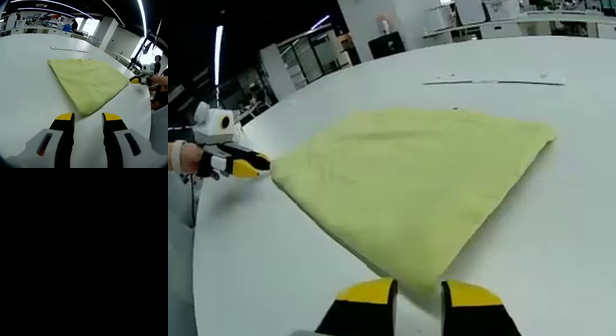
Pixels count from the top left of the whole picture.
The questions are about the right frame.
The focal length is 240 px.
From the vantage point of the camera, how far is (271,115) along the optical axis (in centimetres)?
111.6

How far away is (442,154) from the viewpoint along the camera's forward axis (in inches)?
9.04

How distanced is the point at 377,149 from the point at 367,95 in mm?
342

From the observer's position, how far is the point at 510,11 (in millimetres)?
1689

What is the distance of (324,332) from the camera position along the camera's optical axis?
65 millimetres

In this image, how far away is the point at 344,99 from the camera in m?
0.66

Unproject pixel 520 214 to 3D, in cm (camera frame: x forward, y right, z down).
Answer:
(14.4, 8.8, 3.3)

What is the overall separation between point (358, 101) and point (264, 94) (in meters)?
5.12

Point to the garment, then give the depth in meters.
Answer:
(407, 174), 0.226 meters

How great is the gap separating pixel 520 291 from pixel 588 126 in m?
0.20

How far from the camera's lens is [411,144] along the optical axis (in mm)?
272

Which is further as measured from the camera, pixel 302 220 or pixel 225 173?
pixel 225 173

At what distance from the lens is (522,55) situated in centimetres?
48.4

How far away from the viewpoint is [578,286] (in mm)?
86

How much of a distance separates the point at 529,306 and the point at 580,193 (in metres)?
0.10

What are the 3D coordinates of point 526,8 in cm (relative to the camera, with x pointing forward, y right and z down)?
(372.6, 286.8, -361.3)

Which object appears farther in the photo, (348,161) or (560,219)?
(348,161)

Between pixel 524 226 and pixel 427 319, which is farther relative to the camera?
pixel 524 226
